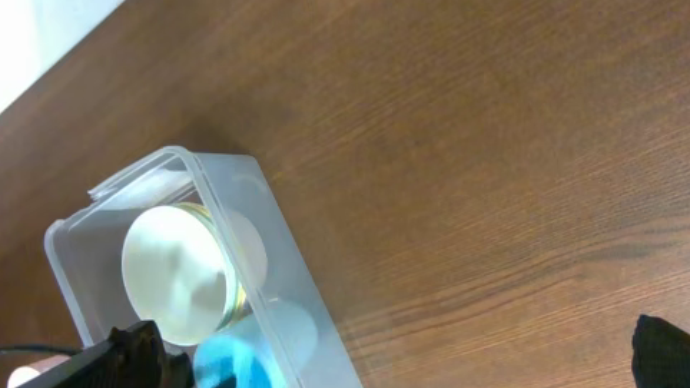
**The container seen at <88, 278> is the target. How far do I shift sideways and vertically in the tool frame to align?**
left: 27.2cm / down: 18.5cm

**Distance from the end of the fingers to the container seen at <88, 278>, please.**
42.2cm

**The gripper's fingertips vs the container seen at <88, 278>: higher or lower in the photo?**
lower

